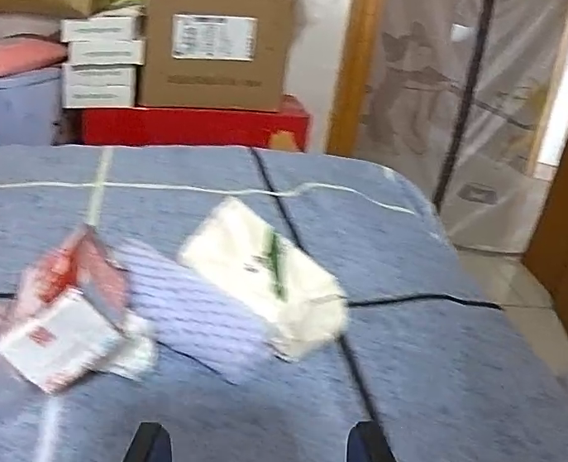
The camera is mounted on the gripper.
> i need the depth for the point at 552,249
1.45 m.
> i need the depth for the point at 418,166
1.45 m.
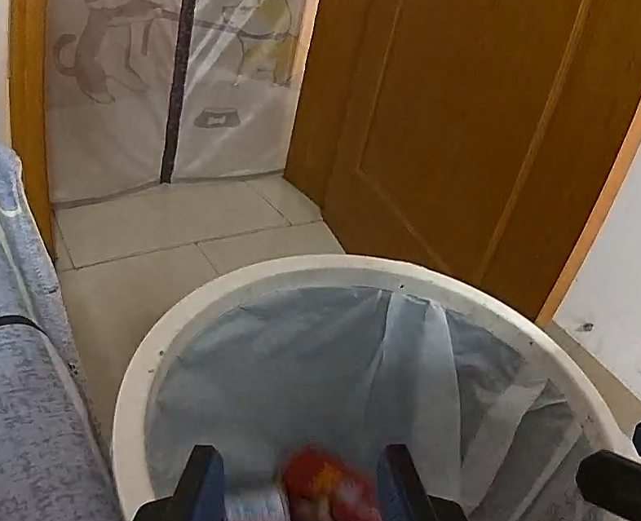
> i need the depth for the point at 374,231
1.16 m.
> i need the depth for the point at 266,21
1.27 m.
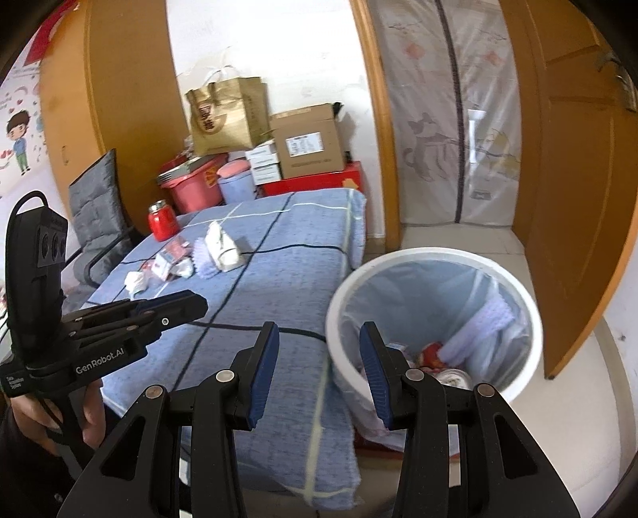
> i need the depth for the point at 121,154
0.67 m.
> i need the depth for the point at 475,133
0.94 m.
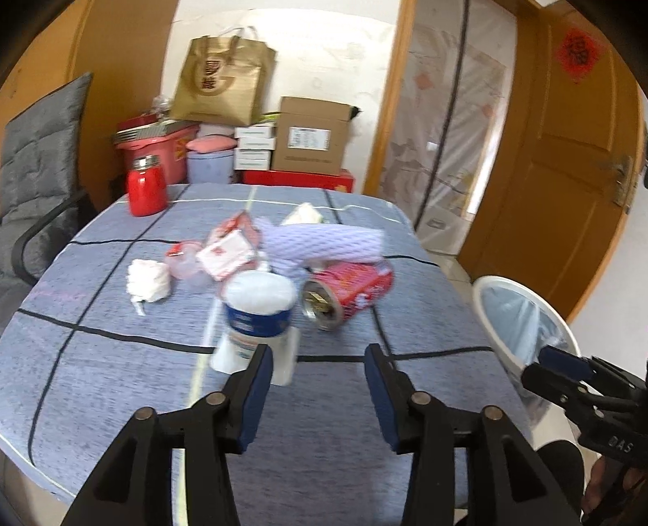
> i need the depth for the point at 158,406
0.12 m.
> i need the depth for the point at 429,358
0.20 m.
